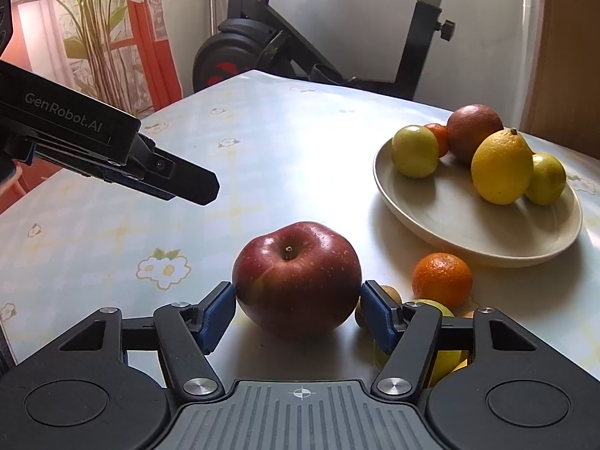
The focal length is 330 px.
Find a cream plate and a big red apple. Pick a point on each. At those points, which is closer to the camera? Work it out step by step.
Cream plate: pixel (468, 226), depth ≈ 23.7 cm
Big red apple: pixel (296, 279), depth ≈ 12.7 cm
Depths: 12.7 < 23.7
Closer: big red apple
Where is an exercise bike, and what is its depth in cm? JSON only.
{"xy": [417, 44], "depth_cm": 69.3}
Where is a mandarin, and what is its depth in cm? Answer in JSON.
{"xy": [441, 279], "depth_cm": 17.3}
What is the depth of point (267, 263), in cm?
13.2
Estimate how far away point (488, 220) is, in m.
0.239
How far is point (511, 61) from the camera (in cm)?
78.4
